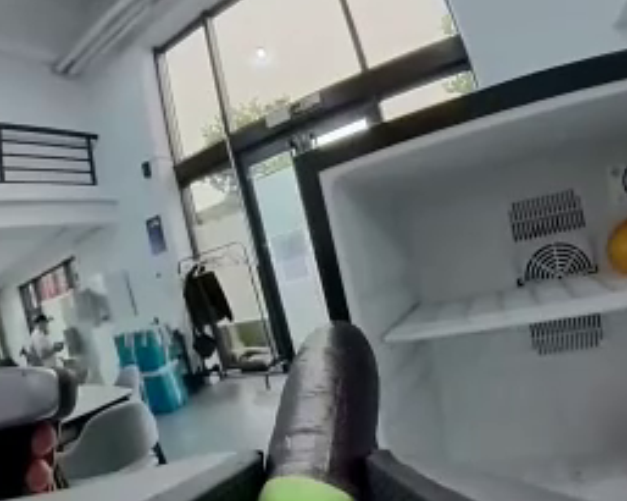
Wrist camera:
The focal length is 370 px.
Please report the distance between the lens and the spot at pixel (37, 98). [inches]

Estimated at 152.4 inches.

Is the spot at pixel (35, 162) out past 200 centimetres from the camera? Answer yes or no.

Yes

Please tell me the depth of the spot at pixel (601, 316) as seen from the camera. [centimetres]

The camera is 37.4 centimetres from the spot at pixel (601, 316).

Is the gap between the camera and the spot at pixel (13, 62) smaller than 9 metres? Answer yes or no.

Yes

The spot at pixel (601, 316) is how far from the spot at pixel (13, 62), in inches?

approx 226.7 inches

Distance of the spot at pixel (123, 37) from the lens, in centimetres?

412.4 centimetres.

